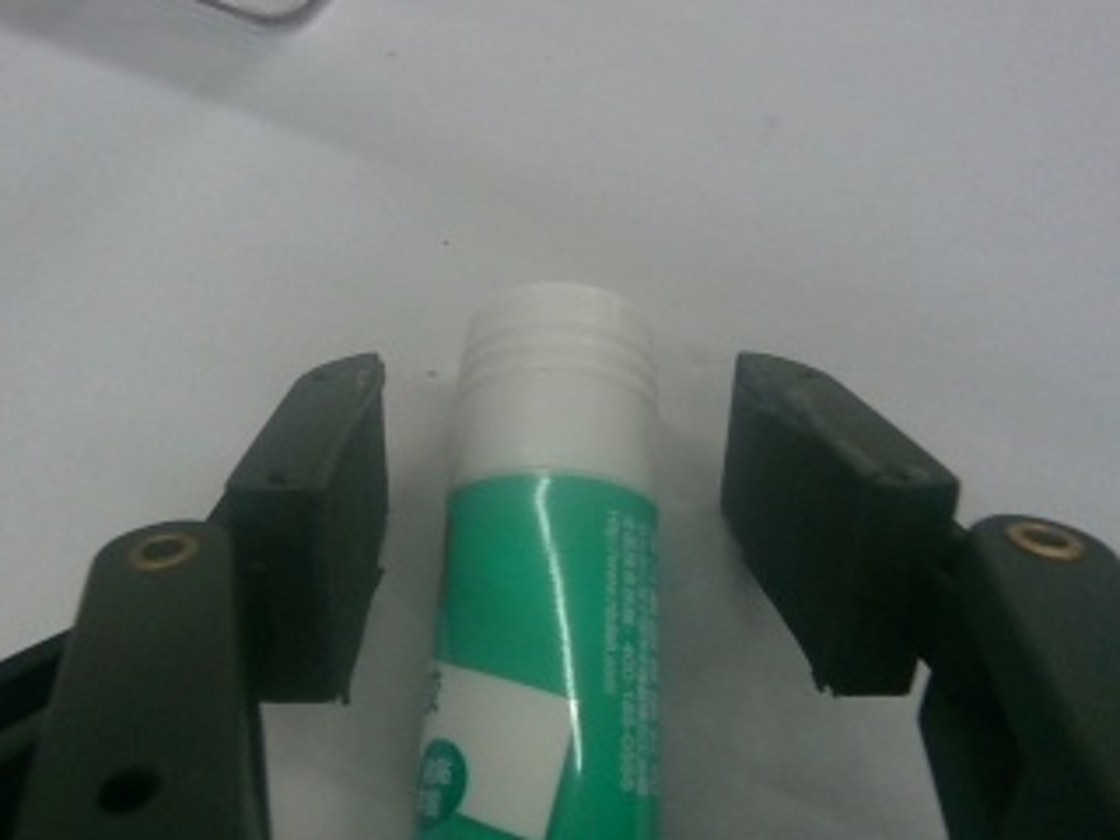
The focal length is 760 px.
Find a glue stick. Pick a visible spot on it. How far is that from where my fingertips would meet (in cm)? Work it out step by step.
Where the fingertips would meet: at (563, 464), depth ~ 11.2 cm
Glue stick: at (551, 579), depth ~ 7.6 cm
Ahead = object depth - fingertip depth = 7.6 - 11.2 = -3.6 cm
Right of the fingertips ~ -0.4 cm
Down from the fingertips ~ 0.9 cm
Straight-line distance = sqrt(ahead**2 + right**2 + down**2) = sqrt((-3.6)**2 + (-0.4)**2 + 0.9**2) = 3.7 cm
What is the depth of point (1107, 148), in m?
0.14
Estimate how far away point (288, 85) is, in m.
0.14
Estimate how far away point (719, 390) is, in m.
0.12
